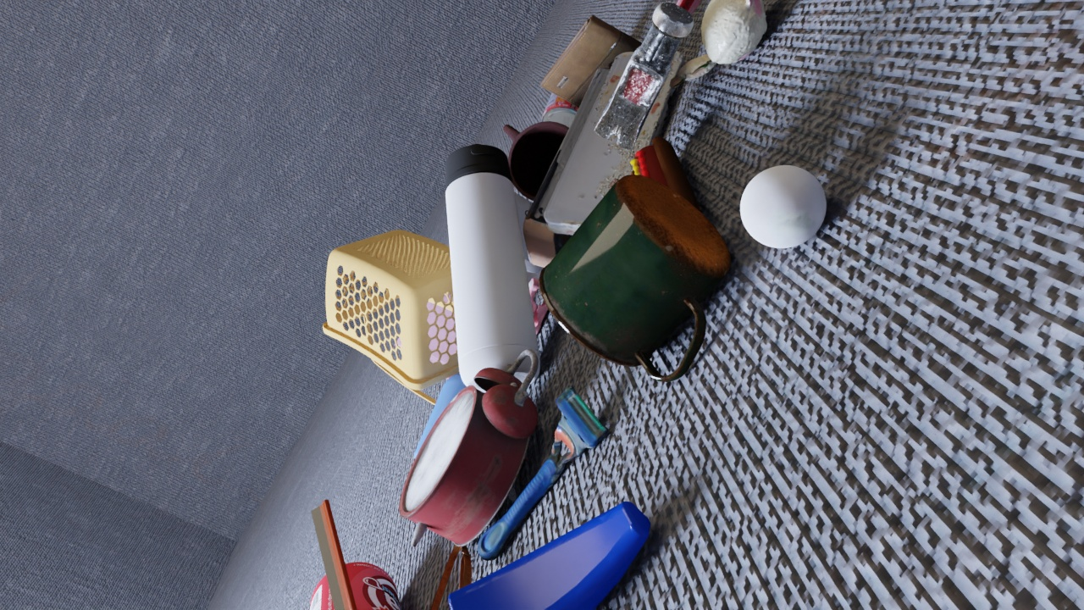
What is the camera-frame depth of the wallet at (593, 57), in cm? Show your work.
Edges: (615, 27), (561, 98)
Actual size parallel to the image plane ≈ 9.4 cm
Size in the image = √((615 - 561)² + (98 - 27)²) = 89 px
Focal length ≈ 780 px
Depth = focal length × actual size / size in the image = 780 × 9.4 / 89 = 82.4 cm
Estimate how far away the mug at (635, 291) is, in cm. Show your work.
Edges: (700, 212), (588, 349)
Actual size parallel to the image plane ≈ 10.2 cm
Size in the image = √((700 - 588)² + (349 - 212)²) = 177 px
Depth = focal length × actual size / size in the image = 780 × 10.2 / 177 = 44.9 cm
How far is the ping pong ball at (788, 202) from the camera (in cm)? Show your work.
Edges: (739, 207), (826, 207)
Actual size parallel to the image plane ≈ 4.3 cm
Size in the image = 826 - 739 = 87 px
Depth = focal length × actual size / size in the image = 780 × 4.3 / 87 = 38.6 cm
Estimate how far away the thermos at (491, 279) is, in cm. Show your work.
Edges: (480, 144), (498, 368)
Actual size parallel to the image plane ≈ 20.5 cm
Size in the image = √((498 - 480)² + (368 - 144)²) = 225 px
Depth = focal length × actual size / size in the image = 780 × 20.5 / 225 = 71.1 cm
